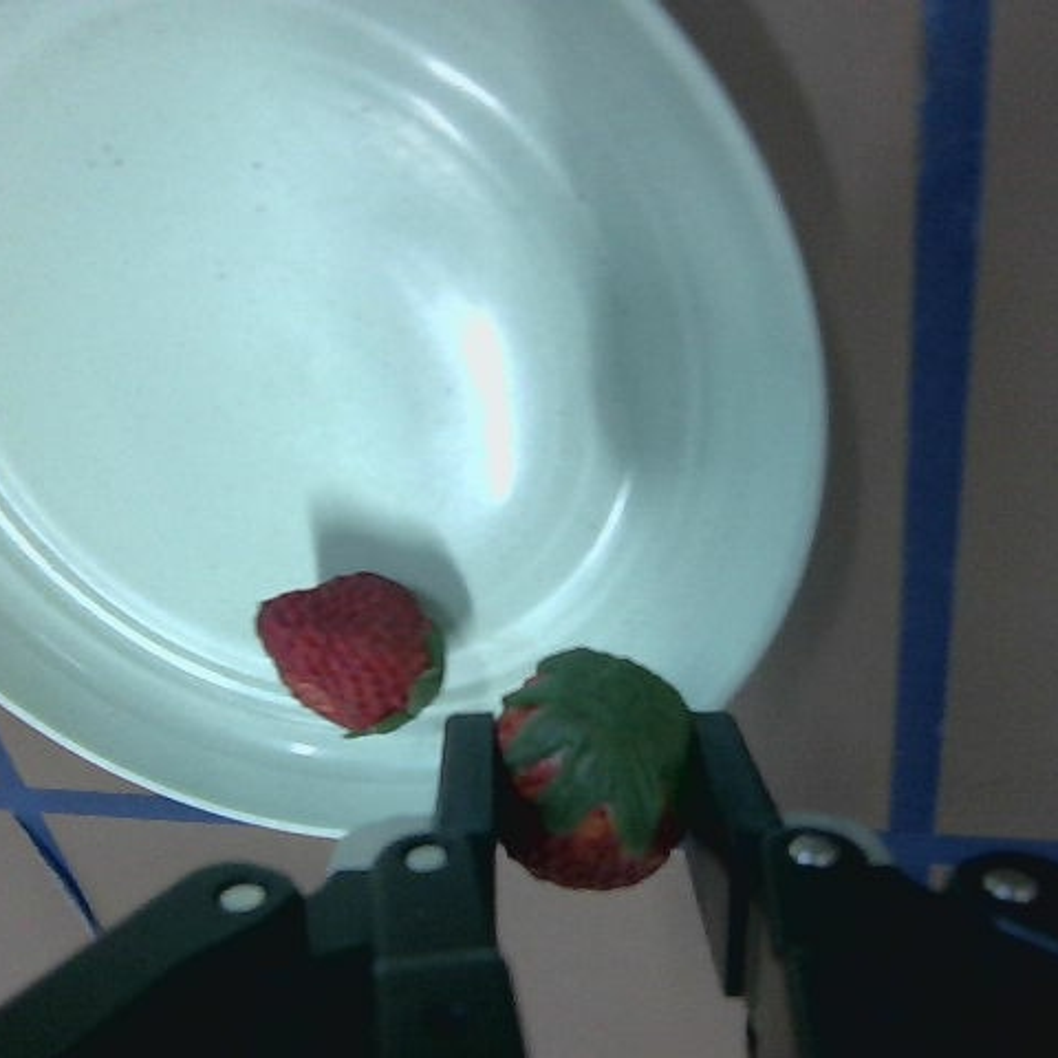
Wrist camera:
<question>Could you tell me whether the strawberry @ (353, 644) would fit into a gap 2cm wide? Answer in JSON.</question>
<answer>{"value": false}</answer>
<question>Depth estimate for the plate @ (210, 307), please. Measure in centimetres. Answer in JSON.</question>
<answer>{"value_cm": 19.1}</answer>
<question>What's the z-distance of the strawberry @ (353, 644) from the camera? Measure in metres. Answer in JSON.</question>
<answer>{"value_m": 0.205}</answer>
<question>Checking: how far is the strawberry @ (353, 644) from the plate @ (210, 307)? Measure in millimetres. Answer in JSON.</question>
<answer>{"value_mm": 70}</answer>
